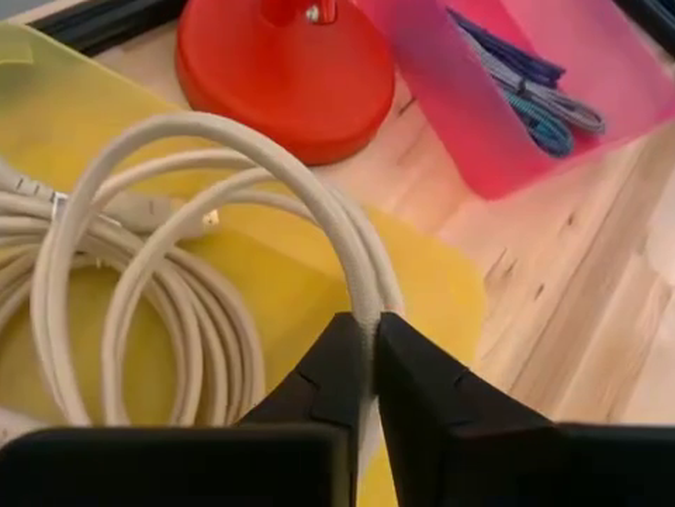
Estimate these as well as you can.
Comparing how far the point at 654,479 and the point at 636,48 are from the camera, the nearer is the point at 654,479.
Measured from the camera, the point at 228,410 is 20.7 cm away.
The camera sees the point at 207,387 at a depth of 20.9 cm.
